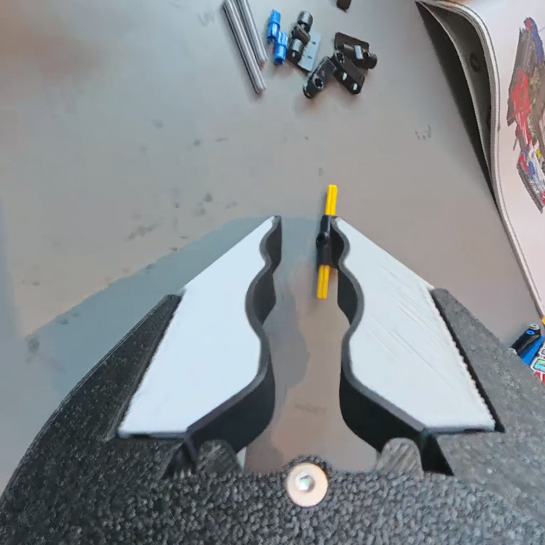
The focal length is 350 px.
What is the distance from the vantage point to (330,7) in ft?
0.590

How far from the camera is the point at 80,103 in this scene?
0.124 metres

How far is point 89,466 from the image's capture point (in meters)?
0.062

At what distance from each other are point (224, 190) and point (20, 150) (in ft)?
0.213

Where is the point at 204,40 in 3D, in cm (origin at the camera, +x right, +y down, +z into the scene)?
(-2.7, -9.6, 14.6)

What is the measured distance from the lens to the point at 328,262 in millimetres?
161

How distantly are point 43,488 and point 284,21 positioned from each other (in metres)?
0.191

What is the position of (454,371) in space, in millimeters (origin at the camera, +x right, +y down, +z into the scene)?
(38, 20, 71)

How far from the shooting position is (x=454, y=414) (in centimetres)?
6.4

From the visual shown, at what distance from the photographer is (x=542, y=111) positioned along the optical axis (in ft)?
0.877

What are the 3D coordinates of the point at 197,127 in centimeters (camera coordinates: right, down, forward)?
(-2.9, -5.8, 14.3)

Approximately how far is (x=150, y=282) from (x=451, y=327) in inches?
3.91

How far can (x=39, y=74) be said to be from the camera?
11.9 centimetres

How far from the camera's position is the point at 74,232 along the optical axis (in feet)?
0.399

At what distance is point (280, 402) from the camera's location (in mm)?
152
